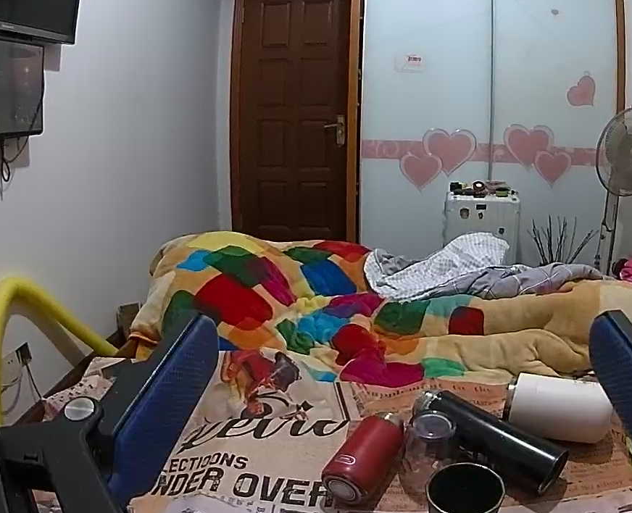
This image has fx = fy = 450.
<question>Depth-wise, how much farther is point (591,38) than the black flask at pixel (493,434), in centimeters? Reply in plain English.</question>
<answer>Approximately 140.7 centimeters.</answer>
<question>What's the spatial distance between the black flask at pixel (493,434) and the colourful quilt at pixel (373,309), in centimeters? Reply in plain English.</question>
<answer>It's about 62.6 centimeters.</answer>
<question>Camera-to-red flask at pixel (362,456) range, in centimeters? Reply in plain English.</question>
<answer>The red flask at pixel (362,456) sits about 45.2 centimeters away.</answer>
<question>depth from camera for the colourful quilt at pixel (373,309)
In centimeters, please. Reply in plain English.</question>
<answer>Roughly 107.1 centimeters.</answer>
<question>Estimate how far from the lens the dark cup at pixel (464,494) is. In centimeters, please. Reply in plain English.</question>
<answer>About 37.8 centimeters from the camera.</answer>
<question>So which is further, point (32,244) or the white bottle at pixel (561,405)? Reply in plain English.</question>
<answer>It would be point (32,244).</answer>
